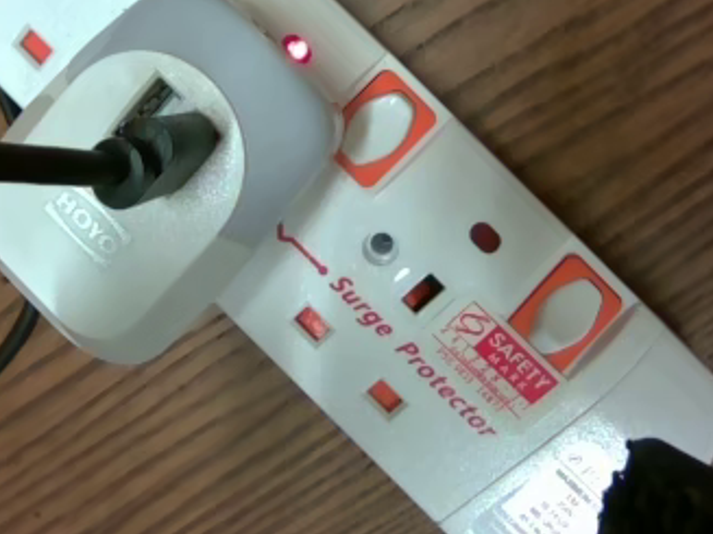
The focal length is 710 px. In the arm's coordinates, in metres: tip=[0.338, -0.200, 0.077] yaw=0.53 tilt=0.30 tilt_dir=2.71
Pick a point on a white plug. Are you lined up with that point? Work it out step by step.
White plug: pixel (123, 271)
Spot straight below the gripper: (328, 327)
Error right in the image ≈ -0.032 m
Error up in the image ≈ 0.019 m
Image right, in the arm's axes = (cos(yaw), sin(yaw)) = (cos(0.53), sin(0.53)) = (0.863, 0.506)
Image up, in the arm's axes = (-sin(yaw), cos(yaw)) = (-0.506, 0.863)
Move = error right · image right + error up · image up = -0.032 · (0.863, 0.506) + 0.019 · (-0.506, 0.863) = (-0.037, 0.000) m
New position = tip + move = (0.338, -0.200) + (-0.037, 0.000) = (0.301, -0.200) m
Length of the move = √((-0.037)² + 0.000²) = 0.037 m
Lined up (within 0.02 m)? 0.037 ≥ 0.02, so no
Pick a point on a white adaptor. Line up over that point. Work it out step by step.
White adaptor: pixel (419, 293)
Spot straight below the gripper: (328, 327)
Error right in the image ≈ 0.019 m
Error up in the image ≈ 0.009 m
Image right, in the arm's axes = (cos(yaw), sin(yaw)) = (cos(0.53), sin(0.53)) = (0.863, 0.506)
Image up, in the arm's axes = (-sin(yaw), cos(yaw)) = (-0.506, 0.863)
Move = error right · image right + error up · image up = 0.019 · (0.863, 0.506) + 0.009 · (-0.506, 0.863) = (0.012, 0.017) m
New position = tip + move = (0.338, -0.200) + (0.012, 0.017) = (0.350, -0.183) m
Length of the move = √(0.012² + 0.017²) = 0.021 m
Lined up already (within 0.02 m)? 0.021 ≥ 0.02, so no
